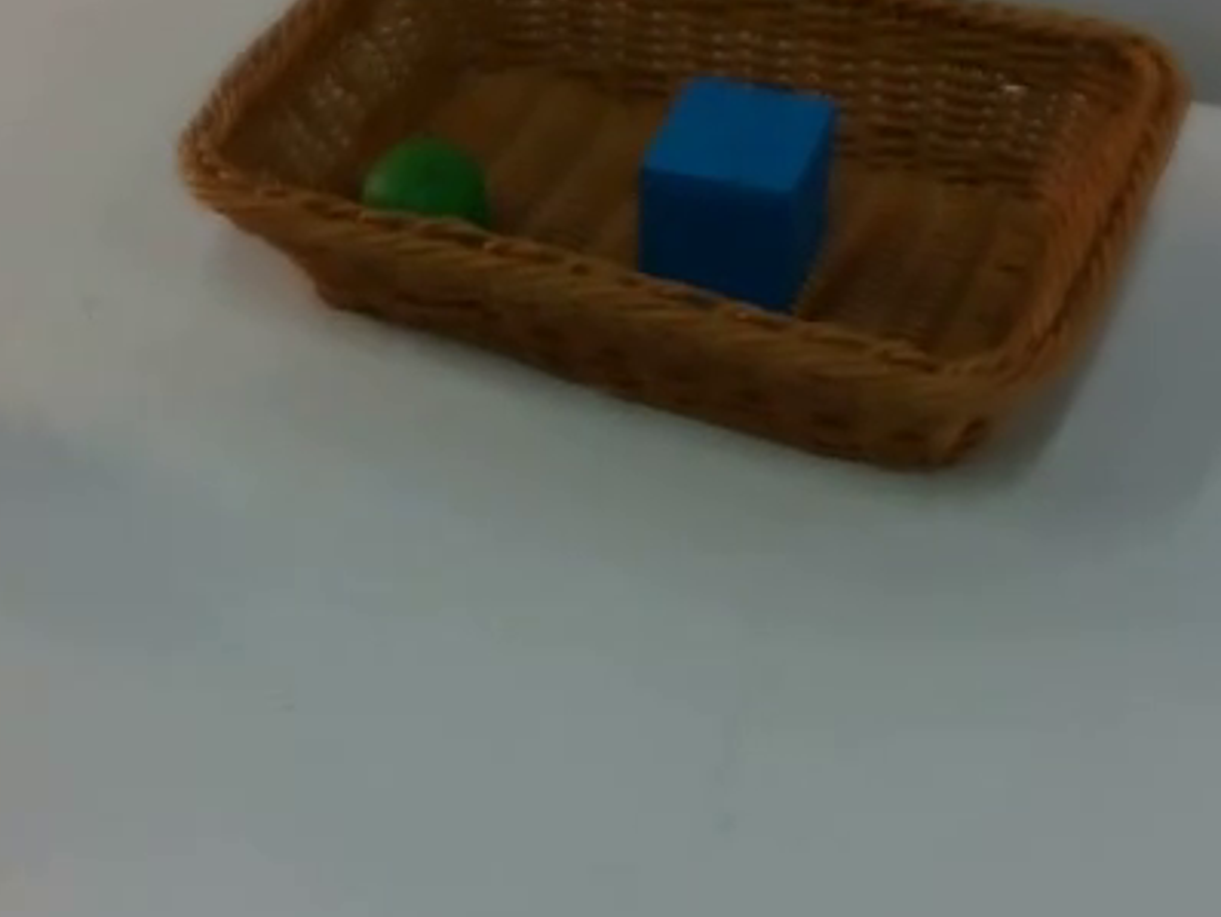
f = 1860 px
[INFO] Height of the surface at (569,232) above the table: 1.7 cm.
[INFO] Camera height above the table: 39.0 cm.
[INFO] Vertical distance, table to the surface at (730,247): 4.3 cm.
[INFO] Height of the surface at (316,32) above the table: 6.0 cm.
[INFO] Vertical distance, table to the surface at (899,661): 0.0 cm.
